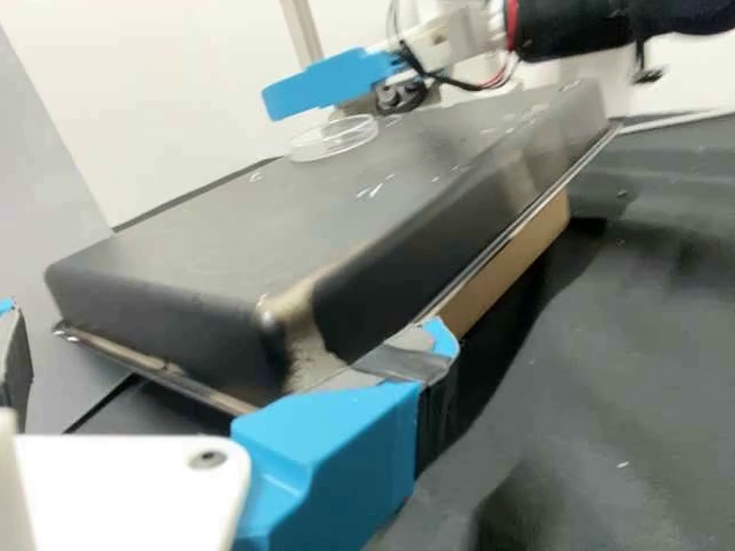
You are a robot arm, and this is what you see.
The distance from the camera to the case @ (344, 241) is 233 mm.
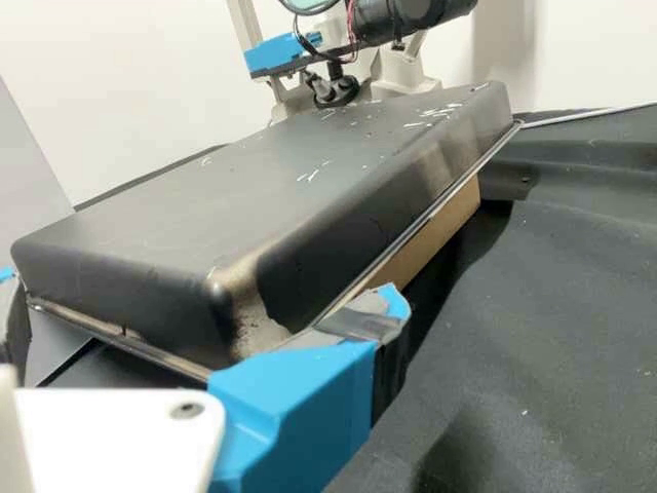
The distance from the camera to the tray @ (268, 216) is 248 mm.
